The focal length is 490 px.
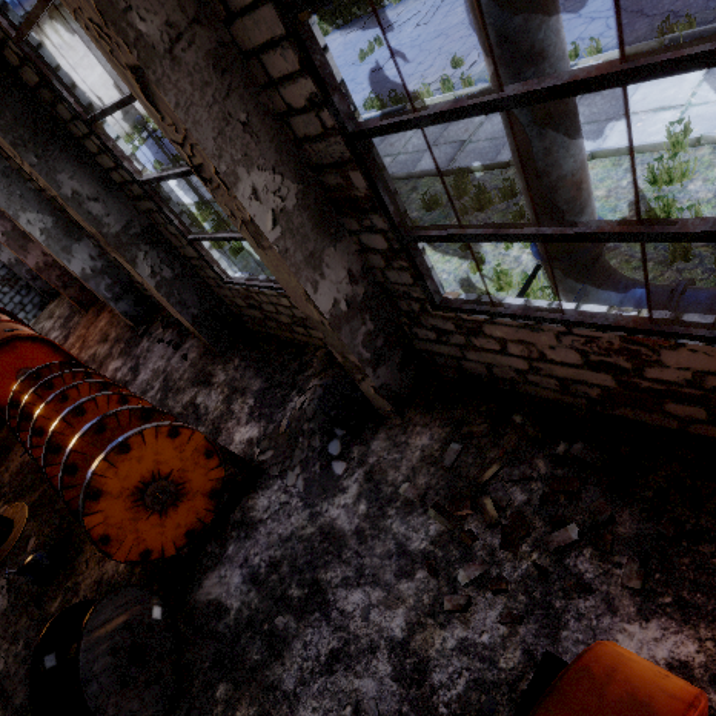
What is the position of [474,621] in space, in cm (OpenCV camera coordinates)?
(110, 255, 461)

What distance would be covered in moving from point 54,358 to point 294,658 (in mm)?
10268

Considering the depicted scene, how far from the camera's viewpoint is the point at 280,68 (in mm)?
4086

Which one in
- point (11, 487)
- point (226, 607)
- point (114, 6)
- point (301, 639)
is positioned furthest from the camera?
point (11, 487)

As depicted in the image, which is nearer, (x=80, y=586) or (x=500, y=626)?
(x=500, y=626)

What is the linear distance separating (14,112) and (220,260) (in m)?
3.41

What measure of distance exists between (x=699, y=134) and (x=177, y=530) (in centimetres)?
942

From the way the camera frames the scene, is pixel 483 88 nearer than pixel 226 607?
No

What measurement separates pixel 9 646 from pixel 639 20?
16.7 metres

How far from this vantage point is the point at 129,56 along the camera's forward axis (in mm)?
3631

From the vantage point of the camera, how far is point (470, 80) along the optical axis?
12.9 metres

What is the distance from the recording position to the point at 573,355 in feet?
16.0

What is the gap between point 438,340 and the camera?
19.9 feet

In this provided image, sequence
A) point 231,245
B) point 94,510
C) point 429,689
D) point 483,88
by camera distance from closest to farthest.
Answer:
point 429,689 < point 94,510 < point 483,88 < point 231,245

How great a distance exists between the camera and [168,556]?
20.8 feet

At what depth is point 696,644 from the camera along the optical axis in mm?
3830

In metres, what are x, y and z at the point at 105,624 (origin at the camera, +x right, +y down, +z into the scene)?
(-2.82, 2.98, 5.00)

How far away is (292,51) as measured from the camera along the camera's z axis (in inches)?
153

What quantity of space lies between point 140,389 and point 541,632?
9268 mm

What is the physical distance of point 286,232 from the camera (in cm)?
479

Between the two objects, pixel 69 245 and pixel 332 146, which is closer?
pixel 332 146

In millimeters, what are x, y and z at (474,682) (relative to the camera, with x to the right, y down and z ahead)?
(1038, 2943, 4273)

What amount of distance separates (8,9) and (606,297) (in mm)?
7795
